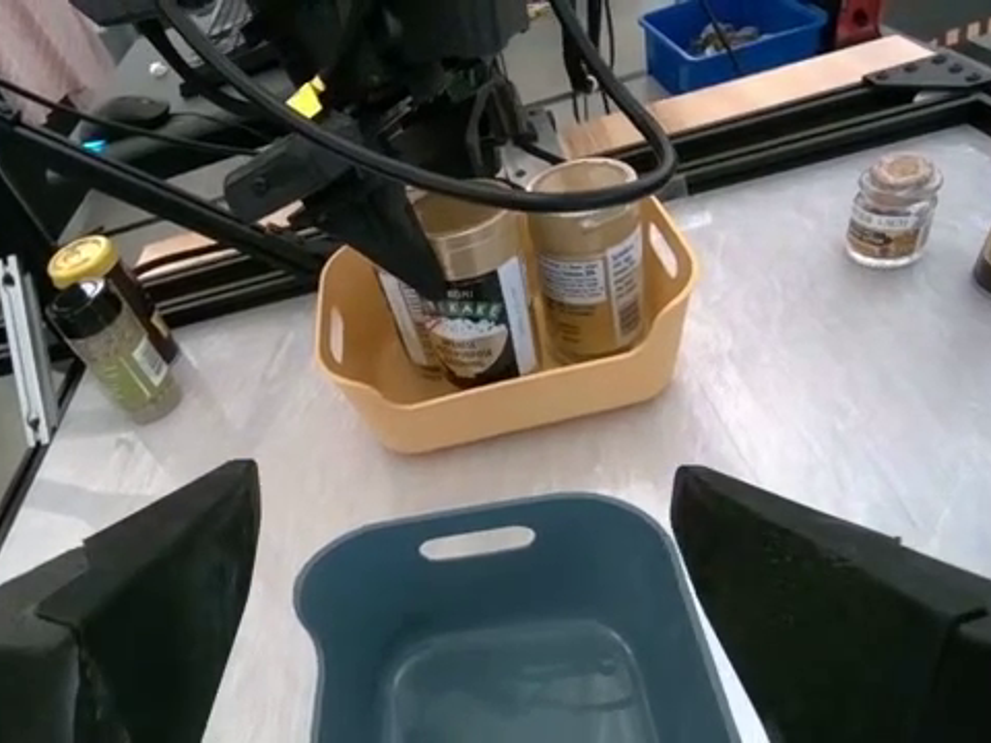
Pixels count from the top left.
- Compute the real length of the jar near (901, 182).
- Roughly 6.6 cm
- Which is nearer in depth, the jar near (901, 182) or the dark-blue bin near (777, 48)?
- The jar
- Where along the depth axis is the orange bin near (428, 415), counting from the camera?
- Roughly 36.8 cm
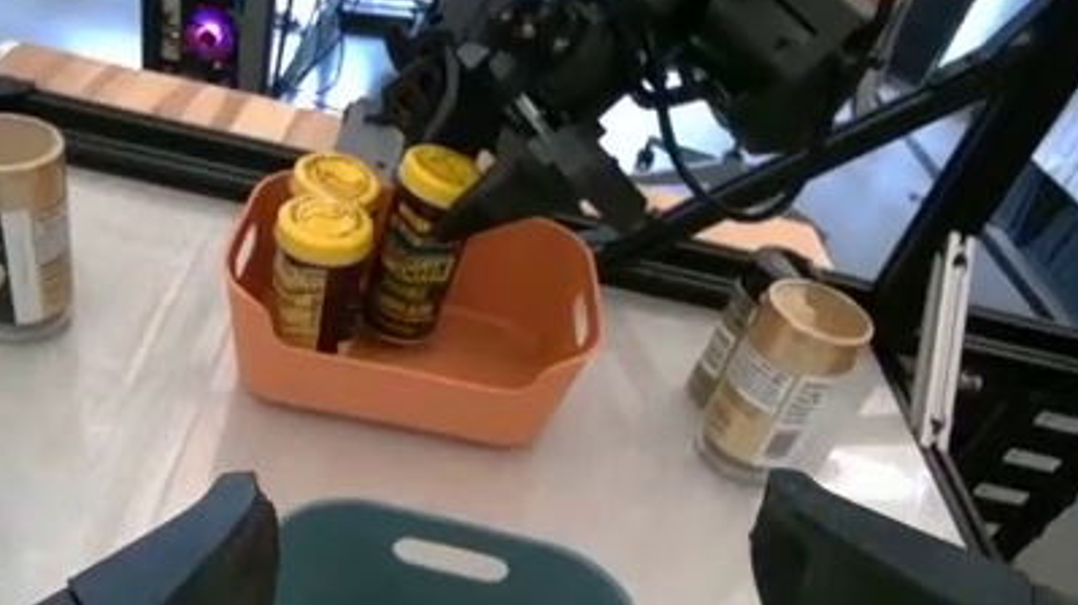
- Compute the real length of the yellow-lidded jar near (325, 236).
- Roughly 7.9 cm
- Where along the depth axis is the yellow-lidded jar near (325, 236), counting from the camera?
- Roughly 43.2 cm
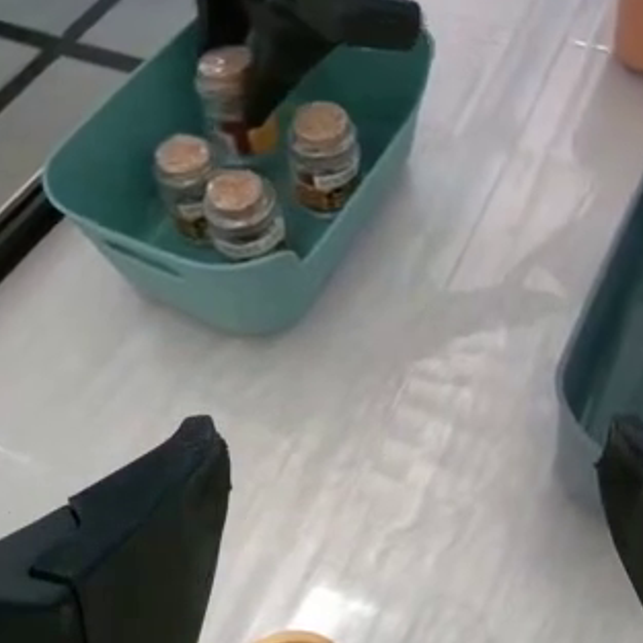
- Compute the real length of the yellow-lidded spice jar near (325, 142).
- Roughly 6.2 cm
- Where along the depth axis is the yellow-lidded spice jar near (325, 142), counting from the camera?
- Roughly 35.6 cm
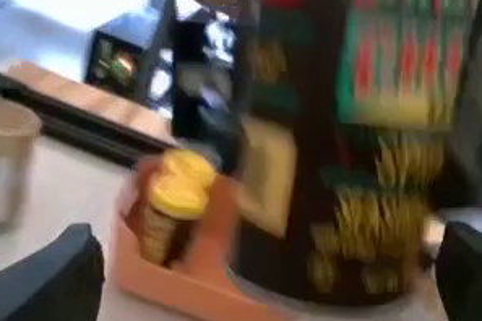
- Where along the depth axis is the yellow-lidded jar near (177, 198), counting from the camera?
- Roughly 44.5 cm
